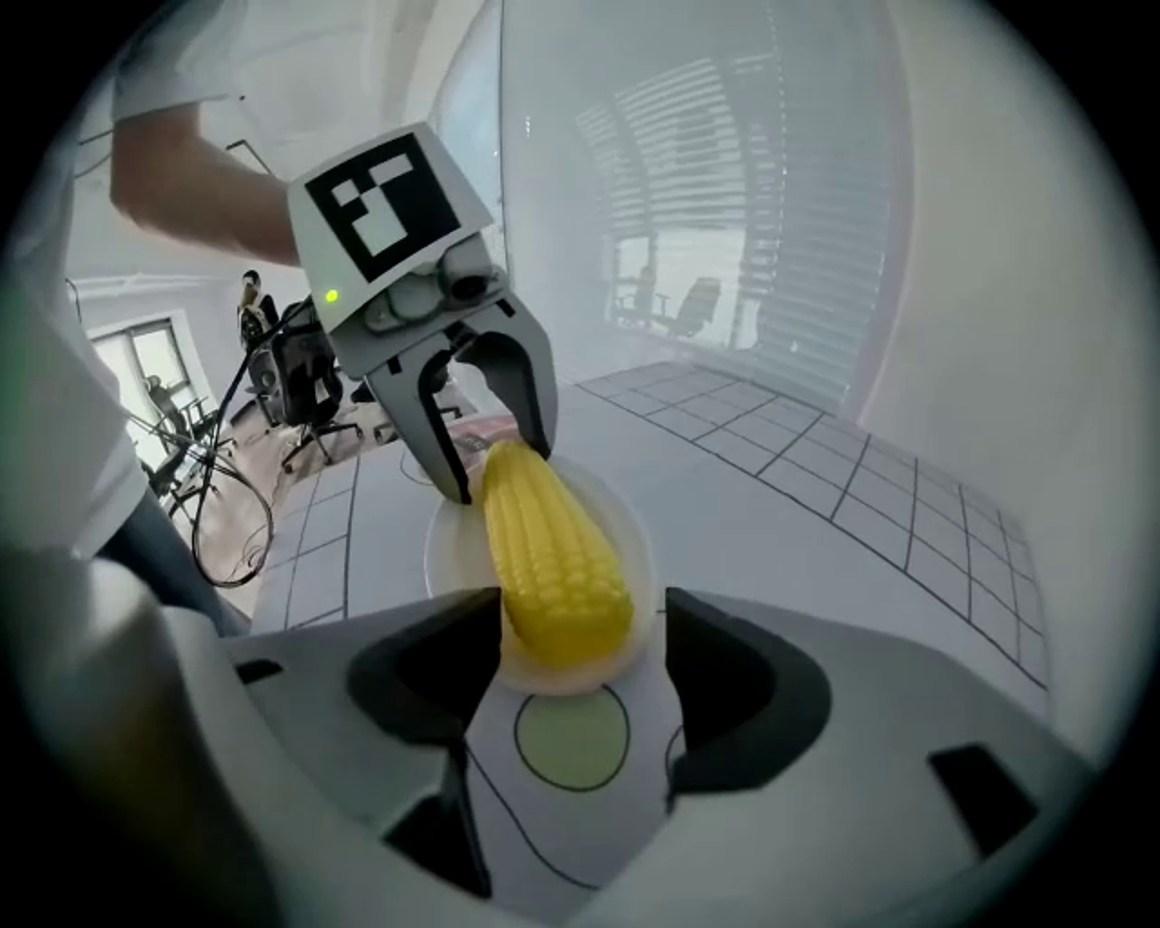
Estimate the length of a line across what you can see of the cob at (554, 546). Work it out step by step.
Actual span ≈ 4.2 cm
Endpoints: (496, 565), (600, 533)
Apparent span = √((600 - 496)² + (565 - 533)²) = 109 px
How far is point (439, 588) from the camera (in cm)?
12.2
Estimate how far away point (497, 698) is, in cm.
9.3
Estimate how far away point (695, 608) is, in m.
0.070
